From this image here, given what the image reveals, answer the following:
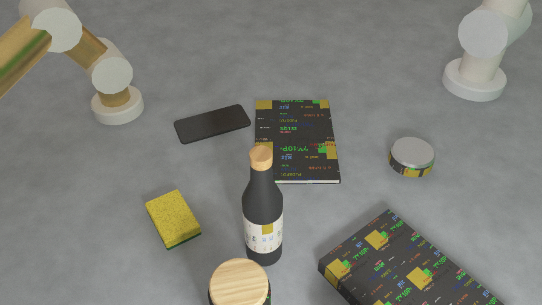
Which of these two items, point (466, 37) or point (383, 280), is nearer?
point (383, 280)

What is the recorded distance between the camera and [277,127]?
0.92 m

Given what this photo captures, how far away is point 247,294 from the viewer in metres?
0.52

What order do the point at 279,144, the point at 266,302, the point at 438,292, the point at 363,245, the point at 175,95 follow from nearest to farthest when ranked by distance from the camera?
the point at 266,302 < the point at 438,292 < the point at 363,245 < the point at 279,144 < the point at 175,95

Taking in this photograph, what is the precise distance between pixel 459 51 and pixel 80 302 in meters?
1.05

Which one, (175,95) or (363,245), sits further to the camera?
(175,95)

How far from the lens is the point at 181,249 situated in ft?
2.40

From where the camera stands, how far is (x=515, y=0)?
2.786ft

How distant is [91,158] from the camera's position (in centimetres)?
88.0

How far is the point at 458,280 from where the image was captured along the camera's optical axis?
0.65 m

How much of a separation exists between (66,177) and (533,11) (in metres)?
1.34

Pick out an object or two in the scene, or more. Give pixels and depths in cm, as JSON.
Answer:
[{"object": "sponge", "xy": [173, 219], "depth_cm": 74.3}, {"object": "book", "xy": [298, 140], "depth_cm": 89.6}, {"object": "can", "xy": [411, 157], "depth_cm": 82.9}, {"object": "bottle", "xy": [262, 210], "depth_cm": 60.5}]

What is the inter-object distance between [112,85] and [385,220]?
1.940ft

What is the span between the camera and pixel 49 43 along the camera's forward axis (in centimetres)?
76.3

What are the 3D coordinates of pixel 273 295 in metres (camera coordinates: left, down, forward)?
(-0.003, 0.220, 0.672)

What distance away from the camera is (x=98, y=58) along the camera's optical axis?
850 mm

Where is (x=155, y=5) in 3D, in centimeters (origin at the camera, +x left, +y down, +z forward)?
(35.3, -44.9, 133.6)

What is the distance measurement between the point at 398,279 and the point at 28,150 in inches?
29.85
